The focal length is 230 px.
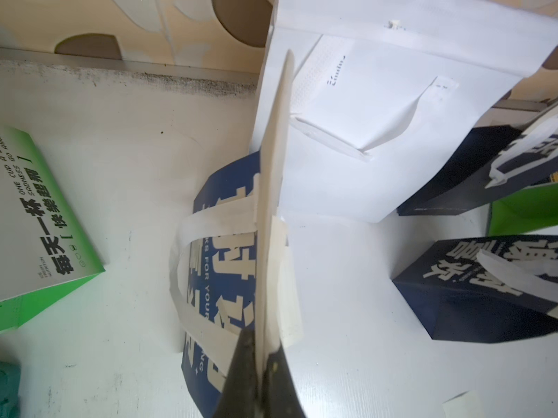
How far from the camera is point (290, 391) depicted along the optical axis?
0.065 m

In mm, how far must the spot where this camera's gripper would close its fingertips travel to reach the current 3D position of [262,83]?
210

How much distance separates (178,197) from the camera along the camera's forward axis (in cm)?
32.4

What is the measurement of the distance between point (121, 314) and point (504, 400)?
23.29 inches

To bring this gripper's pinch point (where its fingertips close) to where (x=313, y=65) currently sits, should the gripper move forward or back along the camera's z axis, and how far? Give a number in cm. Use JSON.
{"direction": "forward", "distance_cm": 12.2}

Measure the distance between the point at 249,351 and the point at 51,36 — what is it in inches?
18.81

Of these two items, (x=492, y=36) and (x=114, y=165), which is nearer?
(x=492, y=36)

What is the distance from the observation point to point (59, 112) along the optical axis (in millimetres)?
302

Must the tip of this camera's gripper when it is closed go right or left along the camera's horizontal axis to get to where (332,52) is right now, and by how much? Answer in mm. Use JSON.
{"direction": "right", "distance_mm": 55}

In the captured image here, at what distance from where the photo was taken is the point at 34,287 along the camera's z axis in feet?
0.617

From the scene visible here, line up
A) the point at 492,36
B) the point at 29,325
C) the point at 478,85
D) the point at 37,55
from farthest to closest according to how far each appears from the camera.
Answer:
the point at 37,55
the point at 29,325
the point at 478,85
the point at 492,36

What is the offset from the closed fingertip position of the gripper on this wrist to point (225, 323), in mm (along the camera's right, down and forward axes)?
(-25, 16, 48)

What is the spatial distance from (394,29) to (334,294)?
1.003 ft

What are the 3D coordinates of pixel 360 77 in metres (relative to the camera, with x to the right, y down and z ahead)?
(0.075, -0.115, 0.225)

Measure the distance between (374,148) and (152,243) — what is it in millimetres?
300

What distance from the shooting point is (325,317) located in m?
0.349

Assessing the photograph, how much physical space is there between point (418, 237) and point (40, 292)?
545mm

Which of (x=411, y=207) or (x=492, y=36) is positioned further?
(x=411, y=207)

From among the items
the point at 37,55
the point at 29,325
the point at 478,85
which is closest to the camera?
the point at 478,85

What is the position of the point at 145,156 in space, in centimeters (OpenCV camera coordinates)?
(-19.3, -7.0, 32.2)

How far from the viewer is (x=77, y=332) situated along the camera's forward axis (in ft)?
0.856

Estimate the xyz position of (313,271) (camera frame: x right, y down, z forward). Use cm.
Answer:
(5.0, 8.9, 35.8)

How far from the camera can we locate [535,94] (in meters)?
0.573

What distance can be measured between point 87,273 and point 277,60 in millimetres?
294

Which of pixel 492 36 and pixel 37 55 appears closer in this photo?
pixel 492 36

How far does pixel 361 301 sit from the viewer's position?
371 millimetres

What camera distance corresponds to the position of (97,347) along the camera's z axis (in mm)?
264
